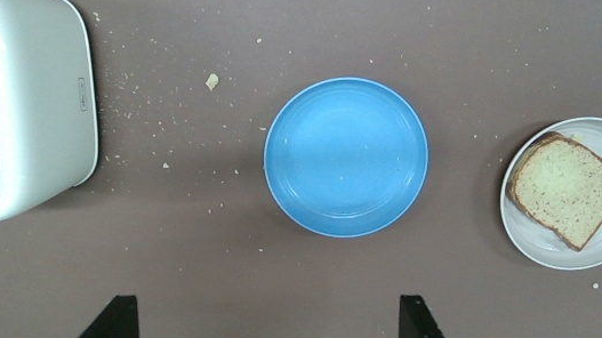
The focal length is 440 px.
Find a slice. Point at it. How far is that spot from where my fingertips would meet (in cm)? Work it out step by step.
Where the fingertips would meet: pixel (270, 304), depth ~ 16.4 cm
Slice: pixel (562, 184), depth ~ 54.5 cm
Forward = object depth - fingertip depth = 54.5 - 16.4 = 38.1 cm
Right of the fingertips ~ 33.8 cm
Down from the fingertips ~ -0.4 cm
Distance = sqrt(forward**2 + right**2 + down**2) = sqrt(38.1**2 + 33.8**2 + (-0.4)**2) = 50.9 cm
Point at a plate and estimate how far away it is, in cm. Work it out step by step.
Location: (346, 155)
Edges: (264, 157), (427, 157)
Apparent size = 427 - 264 = 163 px
True size ~ 19.9 cm
Depth = focal length * true size / apparent size = 440 * 19.9 / 163 = 53.7 cm
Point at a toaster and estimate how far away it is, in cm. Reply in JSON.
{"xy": [14, 137], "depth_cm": 38.7}
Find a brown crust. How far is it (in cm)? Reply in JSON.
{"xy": [552, 137], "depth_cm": 53.9}
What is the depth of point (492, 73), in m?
0.541
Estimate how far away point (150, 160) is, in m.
0.555
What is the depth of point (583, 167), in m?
0.542
